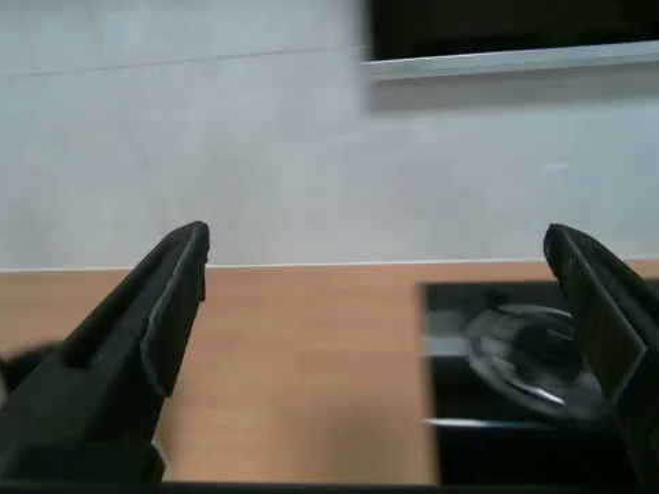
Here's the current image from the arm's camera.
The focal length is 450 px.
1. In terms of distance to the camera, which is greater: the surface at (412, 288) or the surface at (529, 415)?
surface at (412, 288)
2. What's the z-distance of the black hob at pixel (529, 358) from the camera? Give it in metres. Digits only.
0.621
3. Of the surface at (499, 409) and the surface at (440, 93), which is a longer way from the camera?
surface at (440, 93)
